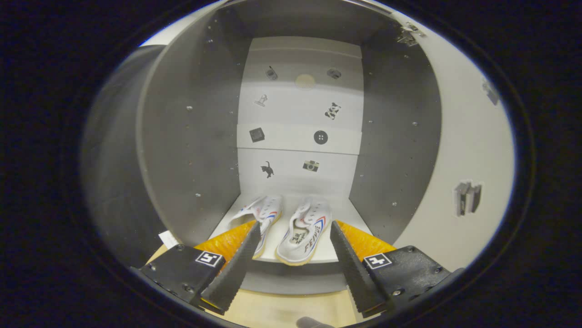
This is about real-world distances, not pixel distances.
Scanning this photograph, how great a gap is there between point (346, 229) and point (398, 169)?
17.8 cm

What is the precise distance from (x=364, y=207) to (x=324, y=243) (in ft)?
0.520

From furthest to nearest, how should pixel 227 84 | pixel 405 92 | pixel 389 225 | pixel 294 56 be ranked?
pixel 294 56
pixel 227 84
pixel 389 225
pixel 405 92

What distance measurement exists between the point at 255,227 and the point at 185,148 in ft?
0.536

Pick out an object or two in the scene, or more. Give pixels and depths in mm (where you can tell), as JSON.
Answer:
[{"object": "shoe cabinet", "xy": [191, 136], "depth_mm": 181}, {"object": "cabinet door", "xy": [468, 150]}]

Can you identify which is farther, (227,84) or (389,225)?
(227,84)

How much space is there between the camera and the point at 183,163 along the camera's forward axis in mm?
168

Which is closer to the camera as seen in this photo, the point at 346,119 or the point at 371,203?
the point at 371,203

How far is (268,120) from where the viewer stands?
377mm

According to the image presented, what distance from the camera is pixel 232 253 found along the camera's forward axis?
78 millimetres

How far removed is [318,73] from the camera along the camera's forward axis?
34.0cm

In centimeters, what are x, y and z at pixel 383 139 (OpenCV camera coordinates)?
(18.9, -6.3, 26.7)

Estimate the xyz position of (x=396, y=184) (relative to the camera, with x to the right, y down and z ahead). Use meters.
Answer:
(0.184, 0.040, 0.217)

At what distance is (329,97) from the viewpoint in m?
0.361

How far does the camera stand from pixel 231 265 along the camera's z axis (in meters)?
0.064

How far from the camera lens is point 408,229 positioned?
15.8cm

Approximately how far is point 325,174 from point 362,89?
1.038ft

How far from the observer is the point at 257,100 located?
1.182 feet
